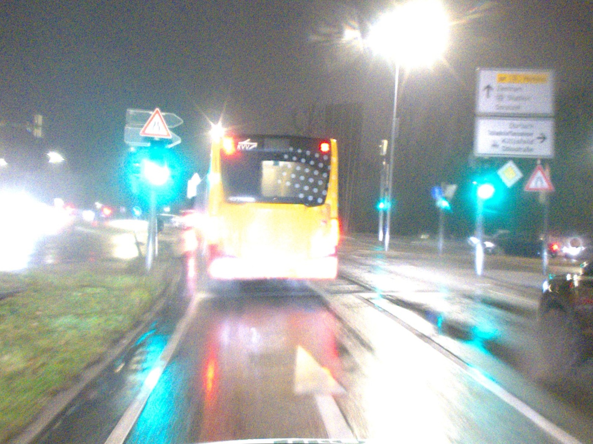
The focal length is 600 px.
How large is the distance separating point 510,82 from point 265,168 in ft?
32.6

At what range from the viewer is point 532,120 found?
1746 centimetres

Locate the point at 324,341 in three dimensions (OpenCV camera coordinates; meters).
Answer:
(0.51, 2.11, 11.10)

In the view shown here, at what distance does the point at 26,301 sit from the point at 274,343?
4.34 m

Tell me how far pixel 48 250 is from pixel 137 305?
318cm

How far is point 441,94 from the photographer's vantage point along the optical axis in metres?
17.9

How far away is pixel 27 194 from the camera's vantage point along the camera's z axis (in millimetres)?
6211

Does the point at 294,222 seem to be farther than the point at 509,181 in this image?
No

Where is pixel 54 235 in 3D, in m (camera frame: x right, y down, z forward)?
(-2.53, 0.13, 6.22)

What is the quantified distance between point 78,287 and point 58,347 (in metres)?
4.91

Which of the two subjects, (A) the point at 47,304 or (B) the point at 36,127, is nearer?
(A) the point at 47,304

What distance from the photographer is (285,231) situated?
36.2 ft

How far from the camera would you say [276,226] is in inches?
434

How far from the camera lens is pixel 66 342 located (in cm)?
662

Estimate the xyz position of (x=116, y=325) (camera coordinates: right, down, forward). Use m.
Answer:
(-2.33, 1.27, 7.74)

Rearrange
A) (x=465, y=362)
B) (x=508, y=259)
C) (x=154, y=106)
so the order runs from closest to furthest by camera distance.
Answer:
(x=465, y=362)
(x=154, y=106)
(x=508, y=259)

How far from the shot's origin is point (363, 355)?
683 cm

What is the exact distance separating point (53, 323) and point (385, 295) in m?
6.61

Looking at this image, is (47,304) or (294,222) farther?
(294,222)

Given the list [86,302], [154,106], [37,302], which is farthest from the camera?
[154,106]

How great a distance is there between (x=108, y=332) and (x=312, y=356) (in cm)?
472

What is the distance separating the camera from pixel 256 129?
36.2 feet

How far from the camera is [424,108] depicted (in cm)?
1789
